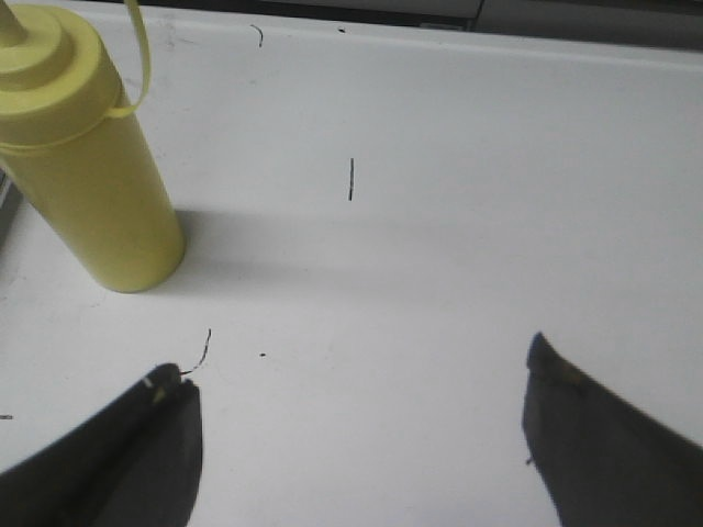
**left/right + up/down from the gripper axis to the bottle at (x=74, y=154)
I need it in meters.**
Move 0.119 meters left and 0.029 meters up.

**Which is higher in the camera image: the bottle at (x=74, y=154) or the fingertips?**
In the camera image, the bottle at (x=74, y=154) appears higher than the fingertips.

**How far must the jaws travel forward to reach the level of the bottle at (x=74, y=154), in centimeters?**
About 12.9 centimeters.

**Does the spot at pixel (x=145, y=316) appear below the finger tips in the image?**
No.

